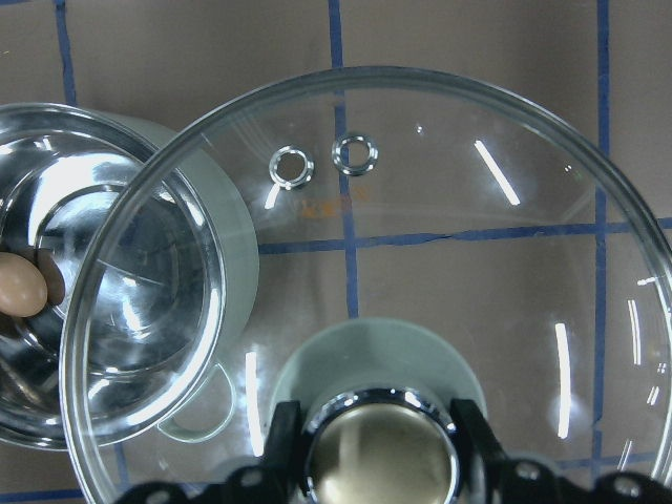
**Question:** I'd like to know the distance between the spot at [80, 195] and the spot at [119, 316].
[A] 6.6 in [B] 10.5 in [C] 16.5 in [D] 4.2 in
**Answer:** D

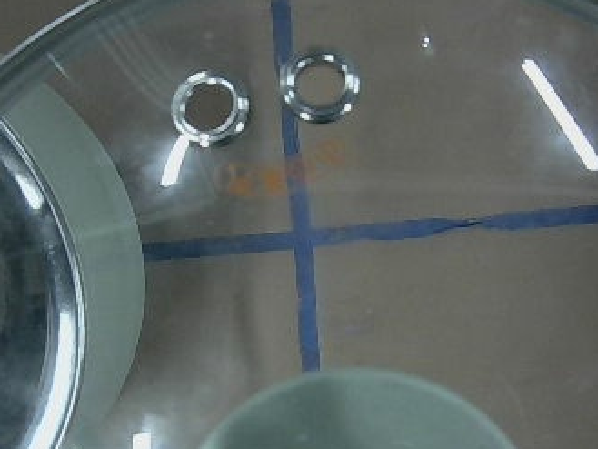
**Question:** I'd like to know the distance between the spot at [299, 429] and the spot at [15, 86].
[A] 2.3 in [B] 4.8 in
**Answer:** B

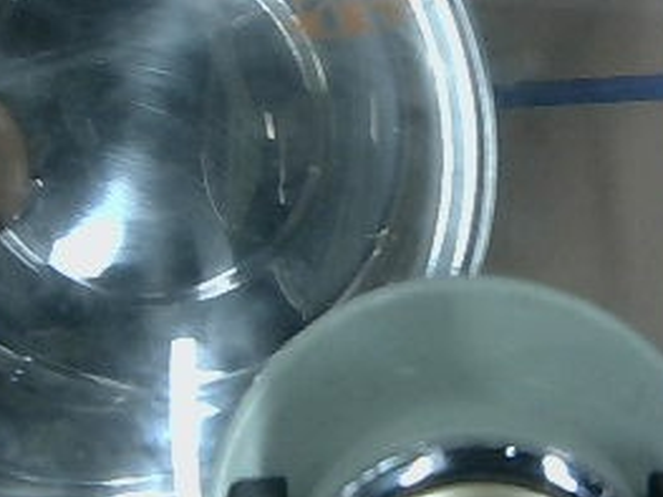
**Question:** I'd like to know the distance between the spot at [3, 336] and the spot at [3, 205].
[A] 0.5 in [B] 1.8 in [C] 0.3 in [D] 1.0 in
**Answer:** B

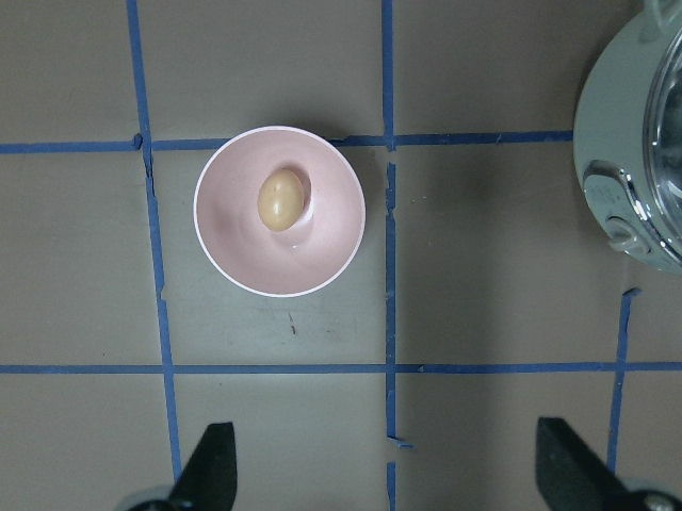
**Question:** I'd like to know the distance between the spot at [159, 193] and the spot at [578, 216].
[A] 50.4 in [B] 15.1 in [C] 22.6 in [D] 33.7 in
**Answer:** B

